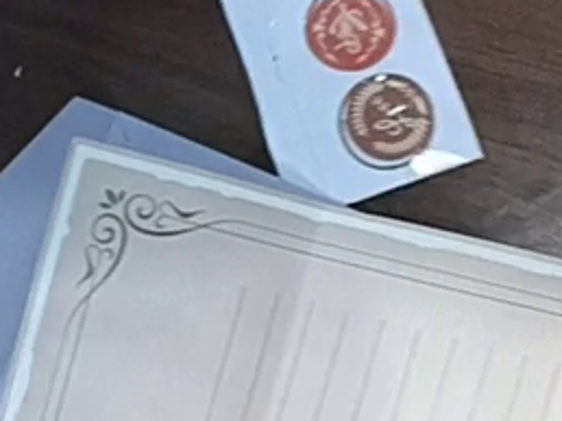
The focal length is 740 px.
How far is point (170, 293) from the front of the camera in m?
0.229

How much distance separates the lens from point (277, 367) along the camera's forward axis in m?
0.245

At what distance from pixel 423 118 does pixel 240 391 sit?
0.355ft

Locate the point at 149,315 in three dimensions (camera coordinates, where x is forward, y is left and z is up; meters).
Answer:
(0.227, 0.041, -0.033)

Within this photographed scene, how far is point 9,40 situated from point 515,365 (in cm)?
23.1

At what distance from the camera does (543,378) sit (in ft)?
0.739

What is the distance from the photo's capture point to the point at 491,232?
236mm

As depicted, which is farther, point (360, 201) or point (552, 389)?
point (360, 201)

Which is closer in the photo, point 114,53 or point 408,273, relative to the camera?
point 408,273

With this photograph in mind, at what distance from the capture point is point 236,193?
9.37 inches

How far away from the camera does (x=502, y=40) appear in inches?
9.57

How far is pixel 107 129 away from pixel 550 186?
158 millimetres

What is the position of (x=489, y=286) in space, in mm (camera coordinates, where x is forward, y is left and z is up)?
(233, -68, -25)

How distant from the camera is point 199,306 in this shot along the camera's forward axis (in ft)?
0.764

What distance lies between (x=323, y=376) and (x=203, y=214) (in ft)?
0.218

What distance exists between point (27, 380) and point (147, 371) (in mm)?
38

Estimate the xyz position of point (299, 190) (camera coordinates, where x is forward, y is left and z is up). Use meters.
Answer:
(0.251, -0.006, 0.007)

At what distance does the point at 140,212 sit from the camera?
0.743 ft

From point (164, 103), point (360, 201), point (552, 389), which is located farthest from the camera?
point (164, 103)

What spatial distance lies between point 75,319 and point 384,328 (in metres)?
0.099

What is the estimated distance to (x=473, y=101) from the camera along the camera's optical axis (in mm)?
243

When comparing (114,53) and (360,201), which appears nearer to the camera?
(360,201)

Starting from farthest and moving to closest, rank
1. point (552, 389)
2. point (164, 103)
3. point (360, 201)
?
point (164, 103) > point (360, 201) > point (552, 389)
